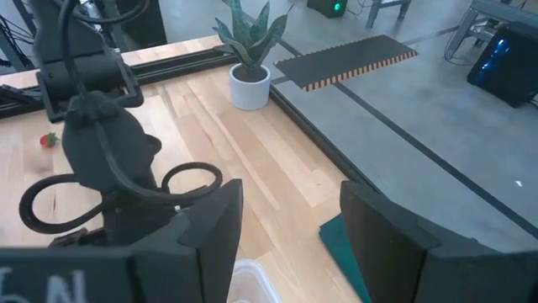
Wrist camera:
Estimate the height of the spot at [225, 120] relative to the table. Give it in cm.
0.0 cm
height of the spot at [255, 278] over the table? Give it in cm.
4.6 cm
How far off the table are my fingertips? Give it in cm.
31.9 cm
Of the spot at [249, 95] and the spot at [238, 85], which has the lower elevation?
The spot at [249, 95]
